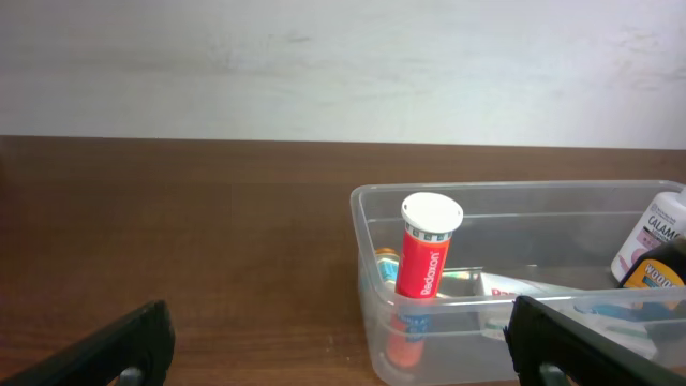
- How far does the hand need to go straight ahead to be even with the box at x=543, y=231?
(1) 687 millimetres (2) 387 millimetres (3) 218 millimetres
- 3
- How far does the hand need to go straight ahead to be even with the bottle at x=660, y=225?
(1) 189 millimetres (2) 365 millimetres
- 1
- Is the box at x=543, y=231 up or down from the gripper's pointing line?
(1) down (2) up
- 1
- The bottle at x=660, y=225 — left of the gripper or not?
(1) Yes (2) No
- 2
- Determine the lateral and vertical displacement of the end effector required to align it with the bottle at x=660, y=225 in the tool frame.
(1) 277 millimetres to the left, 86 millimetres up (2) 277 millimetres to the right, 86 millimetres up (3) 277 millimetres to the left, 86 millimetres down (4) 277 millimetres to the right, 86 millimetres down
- 4
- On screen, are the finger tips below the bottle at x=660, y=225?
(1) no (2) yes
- 2
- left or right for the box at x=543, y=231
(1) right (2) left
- 1
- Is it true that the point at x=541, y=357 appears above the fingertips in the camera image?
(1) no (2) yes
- 1
